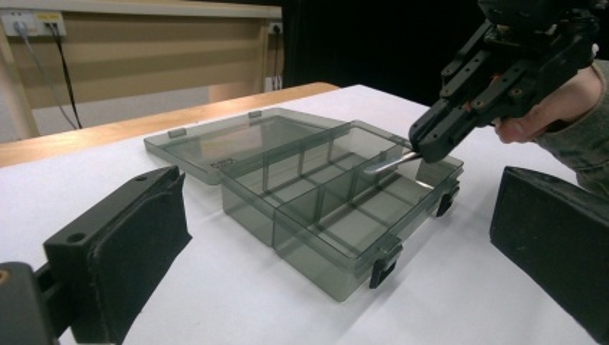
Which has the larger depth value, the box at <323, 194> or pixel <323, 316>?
the box at <323, 194>

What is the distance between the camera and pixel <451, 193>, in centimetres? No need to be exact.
about 28 cm

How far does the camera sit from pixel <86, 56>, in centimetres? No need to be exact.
about 125 cm

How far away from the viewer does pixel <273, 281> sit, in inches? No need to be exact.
about 8 in

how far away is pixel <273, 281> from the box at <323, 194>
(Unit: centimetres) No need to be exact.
about 8 cm

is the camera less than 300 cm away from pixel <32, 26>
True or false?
true

